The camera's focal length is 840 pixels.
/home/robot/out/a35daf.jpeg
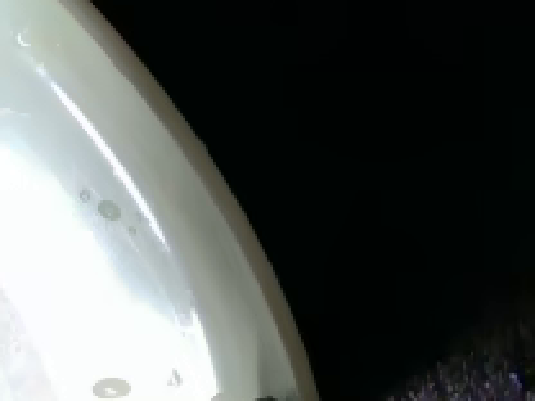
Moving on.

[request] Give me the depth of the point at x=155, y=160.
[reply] roughly 9.1 centimeters
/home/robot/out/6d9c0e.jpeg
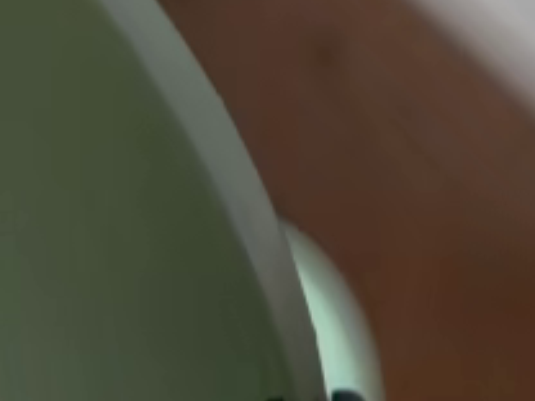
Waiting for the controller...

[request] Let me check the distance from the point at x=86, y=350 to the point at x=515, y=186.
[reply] roughly 47.5 centimeters
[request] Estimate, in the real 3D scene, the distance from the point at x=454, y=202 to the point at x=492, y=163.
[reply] roughly 5.2 centimeters
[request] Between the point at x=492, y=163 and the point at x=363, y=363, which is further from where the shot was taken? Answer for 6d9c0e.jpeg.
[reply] the point at x=492, y=163
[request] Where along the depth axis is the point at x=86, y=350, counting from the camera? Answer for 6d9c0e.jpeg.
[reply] roughly 10.5 centimeters
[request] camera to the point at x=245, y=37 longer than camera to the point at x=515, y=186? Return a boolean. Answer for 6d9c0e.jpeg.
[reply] false
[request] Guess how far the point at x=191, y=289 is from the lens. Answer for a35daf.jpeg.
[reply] roughly 9.6 centimeters
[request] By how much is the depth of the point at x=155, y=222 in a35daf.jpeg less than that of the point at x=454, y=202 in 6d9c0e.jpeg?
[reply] 40.0 centimeters
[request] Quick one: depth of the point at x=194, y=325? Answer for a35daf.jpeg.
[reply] roughly 9.8 centimeters
